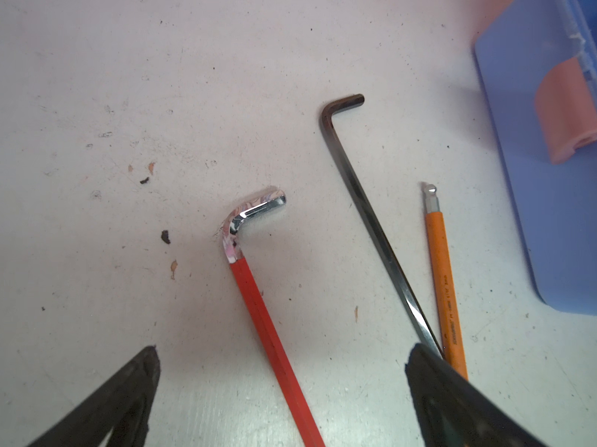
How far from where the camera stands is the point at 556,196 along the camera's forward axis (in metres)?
0.201

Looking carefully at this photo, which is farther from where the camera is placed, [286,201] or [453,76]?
[453,76]

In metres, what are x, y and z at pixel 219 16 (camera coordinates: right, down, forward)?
(-0.064, -0.157, 0.195)

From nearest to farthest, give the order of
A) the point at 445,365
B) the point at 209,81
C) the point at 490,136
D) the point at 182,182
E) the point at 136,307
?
1. the point at 445,365
2. the point at 136,307
3. the point at 182,182
4. the point at 209,81
5. the point at 490,136

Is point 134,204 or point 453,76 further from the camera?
point 453,76

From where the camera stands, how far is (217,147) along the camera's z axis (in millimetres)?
172

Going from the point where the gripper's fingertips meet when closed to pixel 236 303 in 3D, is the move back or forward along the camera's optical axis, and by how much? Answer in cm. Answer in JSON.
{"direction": "forward", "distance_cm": 6.0}

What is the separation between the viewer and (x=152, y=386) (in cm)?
9.1

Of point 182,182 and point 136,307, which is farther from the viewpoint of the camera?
point 182,182

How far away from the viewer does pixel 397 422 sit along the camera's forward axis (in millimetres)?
167

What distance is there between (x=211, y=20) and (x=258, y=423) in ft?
0.878

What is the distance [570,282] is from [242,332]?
0.235 metres

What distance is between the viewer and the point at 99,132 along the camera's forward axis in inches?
5.99

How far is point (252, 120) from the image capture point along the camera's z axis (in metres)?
0.184

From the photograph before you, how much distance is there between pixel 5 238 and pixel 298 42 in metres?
0.238

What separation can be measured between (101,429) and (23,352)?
10.4 cm

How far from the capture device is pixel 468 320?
198 millimetres

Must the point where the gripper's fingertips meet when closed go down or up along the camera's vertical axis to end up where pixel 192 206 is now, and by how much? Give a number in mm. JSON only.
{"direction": "up", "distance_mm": 60}

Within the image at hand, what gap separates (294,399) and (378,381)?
2.33 inches

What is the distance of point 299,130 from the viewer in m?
0.193

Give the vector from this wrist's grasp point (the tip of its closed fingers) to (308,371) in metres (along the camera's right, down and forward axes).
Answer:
(0.013, 0.037, 0.064)

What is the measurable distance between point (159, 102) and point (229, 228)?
10.0 centimetres

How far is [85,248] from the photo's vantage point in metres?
0.138

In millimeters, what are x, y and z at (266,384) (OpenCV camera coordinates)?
(-20, 90, 150)

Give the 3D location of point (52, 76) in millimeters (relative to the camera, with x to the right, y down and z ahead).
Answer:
(-162, -90, 151)

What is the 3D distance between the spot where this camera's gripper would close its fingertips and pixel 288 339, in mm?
67

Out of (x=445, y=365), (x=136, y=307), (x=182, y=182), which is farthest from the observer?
(x=182, y=182)
